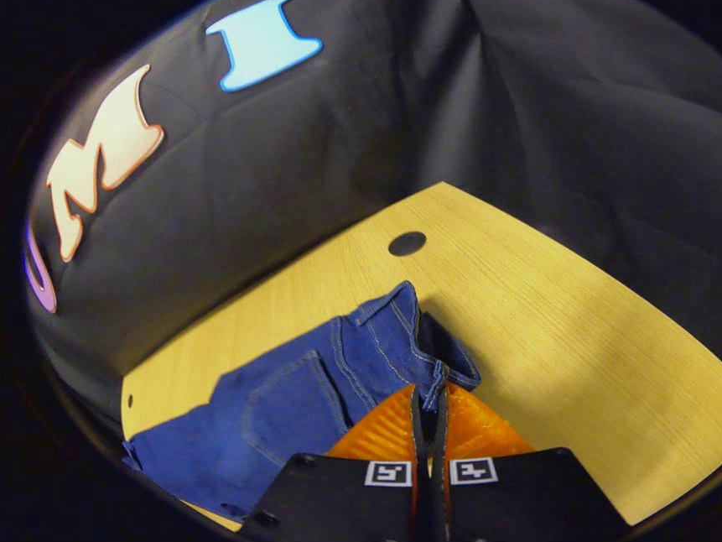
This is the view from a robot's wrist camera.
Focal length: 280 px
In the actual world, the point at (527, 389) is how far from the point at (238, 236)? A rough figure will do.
482 mm
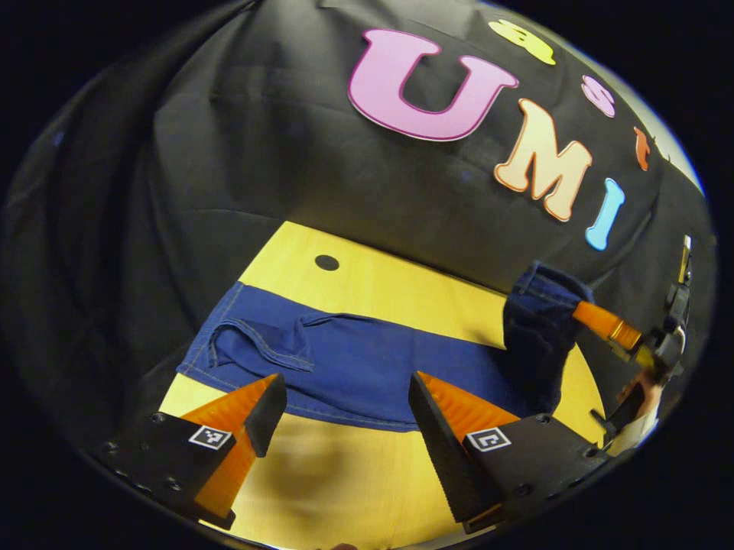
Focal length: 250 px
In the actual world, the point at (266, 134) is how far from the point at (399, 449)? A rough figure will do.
692 mm
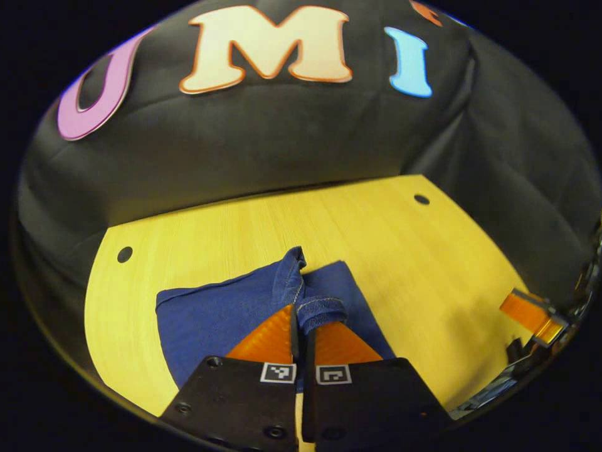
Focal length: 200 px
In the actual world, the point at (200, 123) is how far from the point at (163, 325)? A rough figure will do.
383 mm
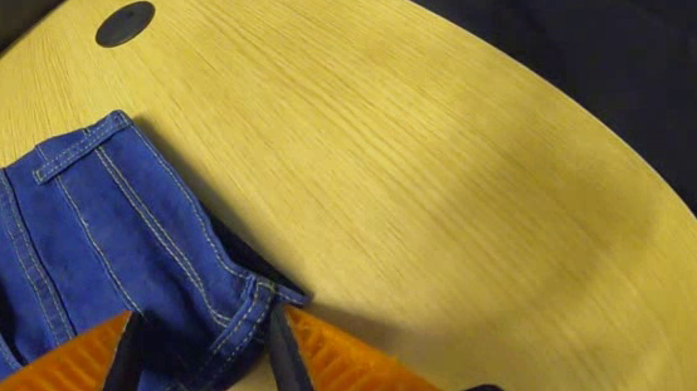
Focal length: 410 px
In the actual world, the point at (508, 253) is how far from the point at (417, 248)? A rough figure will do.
38 mm
